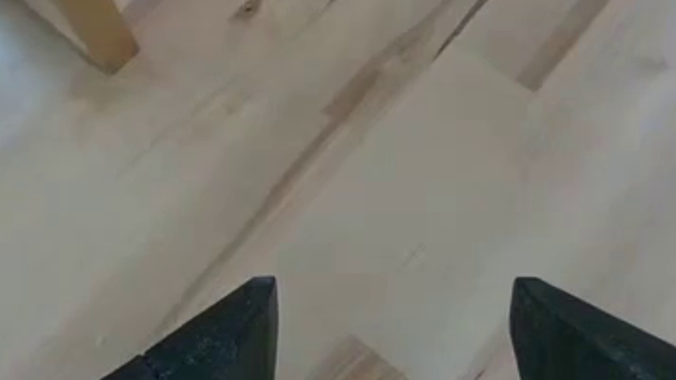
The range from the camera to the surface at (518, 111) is 10.4 in.
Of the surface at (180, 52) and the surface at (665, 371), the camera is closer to the surface at (665, 371).
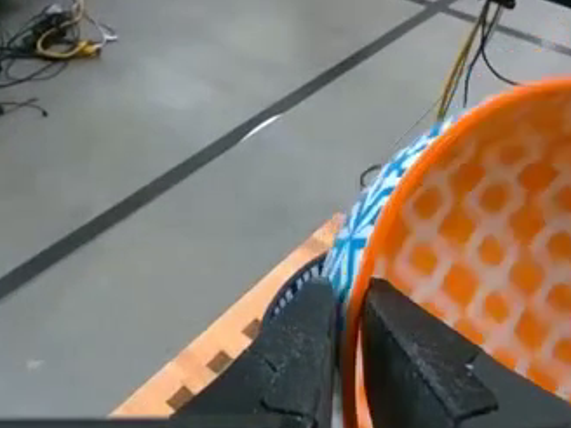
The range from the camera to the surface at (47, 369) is 58.4 in.
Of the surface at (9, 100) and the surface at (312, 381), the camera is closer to the surface at (312, 381).
